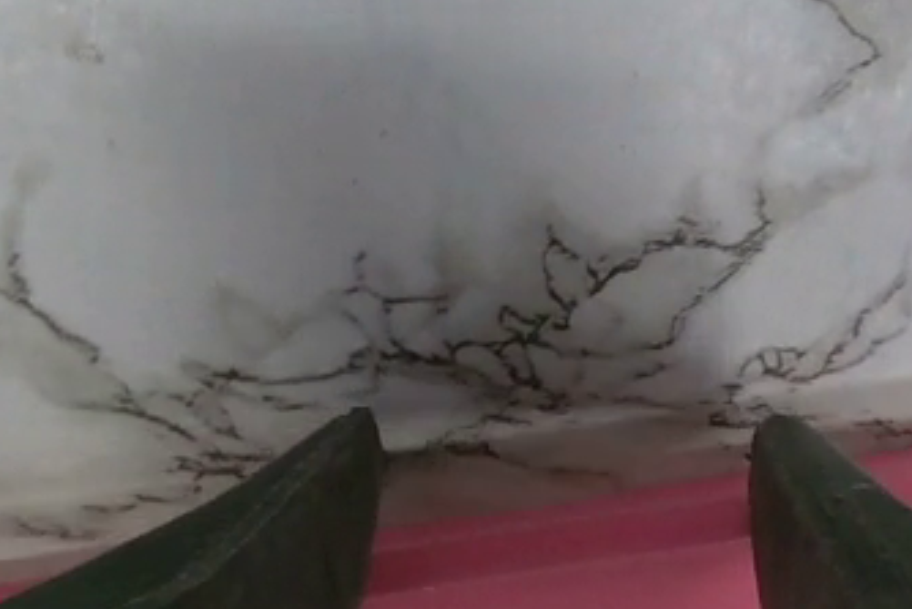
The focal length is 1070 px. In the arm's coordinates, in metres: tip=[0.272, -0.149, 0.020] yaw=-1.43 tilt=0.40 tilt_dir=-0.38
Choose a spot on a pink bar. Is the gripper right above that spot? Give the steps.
Pink bar: at (648, 569)
Spot straight below the gripper: (561, 413)
Gap right in the image ≈ 0.009 m
Gap up in the image ≈ -0.016 m
Image right, in the arm's axes = (cos(yaw), sin(yaw)) = (cos(-1.43), sin(-1.43)) = (0.140, -0.990)
Image up, in the arm's axes = (-sin(yaw), cos(yaw)) = (0.990, 0.140)
Move = gap right * image right + gap up * image up = 0.009 * (0.140, -0.990) + (-0.016) * (0.990, 0.140) = (-0.015, -0.011) m
New position = tip + move = (0.272, -0.149) + (-0.015, -0.011) = (0.257, -0.160) m
Distance to move = sqrt((-0.015)^2 + (-0.011)^2) = 0.019 m
Lined up (within 0.02 m)? 0.019 < 0.02, so yes
